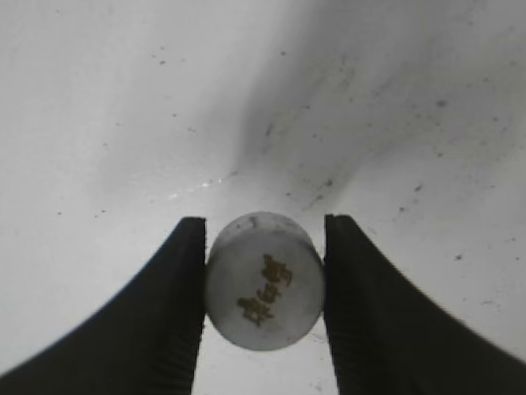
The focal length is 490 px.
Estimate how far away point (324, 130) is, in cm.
14.9
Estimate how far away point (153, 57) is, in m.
0.147
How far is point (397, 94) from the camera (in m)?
0.144
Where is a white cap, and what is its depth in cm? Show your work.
Pixel: (264, 273)
Endpoints: (264, 212), (264, 349)
Apparent size = 349 - 212 = 137 px
True size: about 3.1 cm
Distance = focal length * true size / apparent size = 490 * 3.1 / 137 = 11.1 cm
